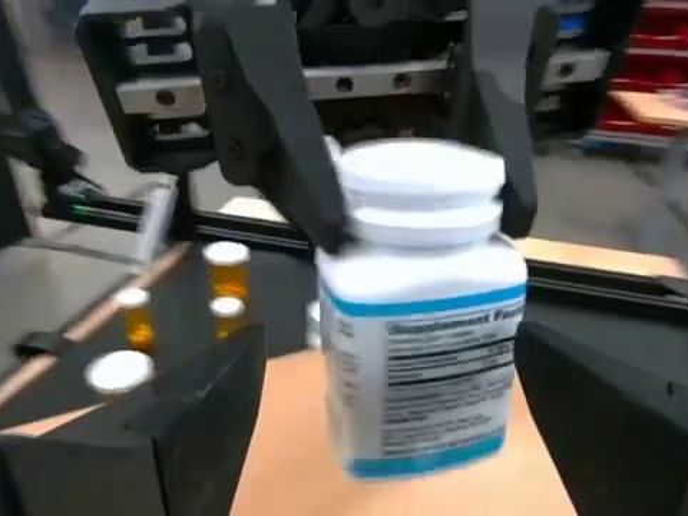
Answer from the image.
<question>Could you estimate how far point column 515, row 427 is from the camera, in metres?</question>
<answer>About 0.241 metres.</answer>
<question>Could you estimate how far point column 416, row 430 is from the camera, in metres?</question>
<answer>About 0.118 metres.</answer>
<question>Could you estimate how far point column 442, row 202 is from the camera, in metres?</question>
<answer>About 0.100 metres.</answer>
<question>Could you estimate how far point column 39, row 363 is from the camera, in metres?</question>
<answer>About 0.478 metres.</answer>
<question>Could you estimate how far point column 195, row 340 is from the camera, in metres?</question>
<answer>About 0.517 metres.</answer>
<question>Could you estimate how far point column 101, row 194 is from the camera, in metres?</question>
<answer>About 0.800 metres.</answer>
